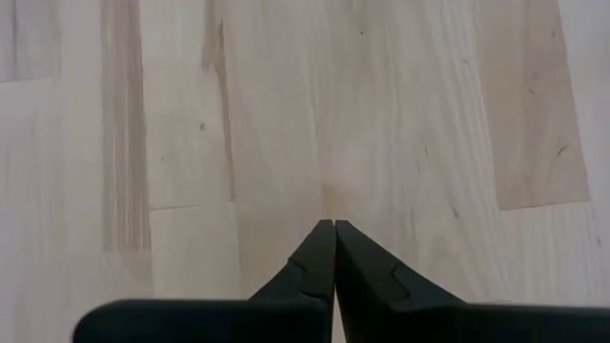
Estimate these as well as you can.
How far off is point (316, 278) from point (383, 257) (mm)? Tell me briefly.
From point (383, 257) to point (316, 278) it is 20 millimetres.
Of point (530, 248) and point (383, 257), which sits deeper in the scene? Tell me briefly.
Depth comparison of point (530, 248) and point (383, 257): the farther is point (530, 248).
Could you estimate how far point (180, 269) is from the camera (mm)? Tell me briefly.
In camera coordinates, point (180, 269) has a depth of 168 millimetres.
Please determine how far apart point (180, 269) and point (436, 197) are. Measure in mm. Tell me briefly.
The direct distance between point (180, 269) and point (436, 197) works out to 140 millimetres.
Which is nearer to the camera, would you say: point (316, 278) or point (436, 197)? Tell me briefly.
Looking at point (316, 278) and point (436, 197), what sits nearer the lens is point (316, 278).
